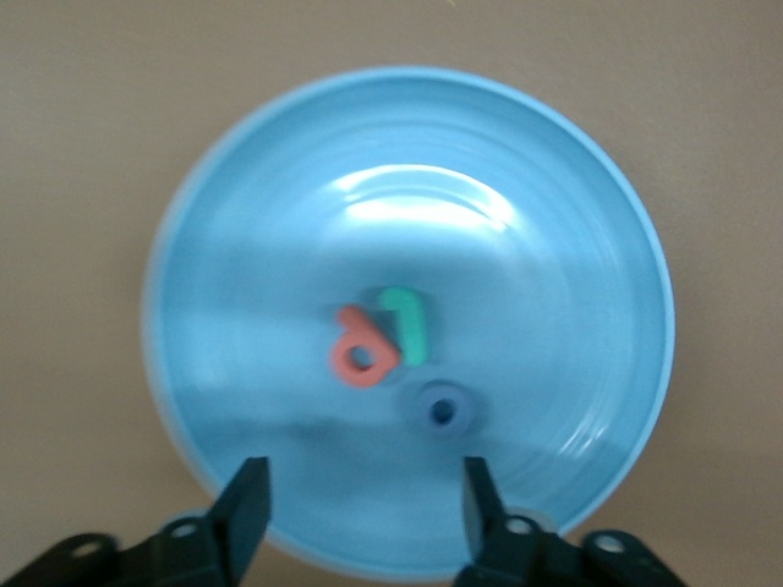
Query: Seen from my wrist camera, is the blue plate seen at (x=575, y=219) above or below my line, and how far? A rough figure will do.
Result: Up 9 centimetres.
Query: Where's the blue plate seen at (x=575, y=219) relative to the claw, left or right?
Result: Right.
Query: How far in front of the end effector tip, along its axis, is the blue plate seen at (x=575, y=219)? A rough figure will do.
Result: Roughly 2 centimetres.
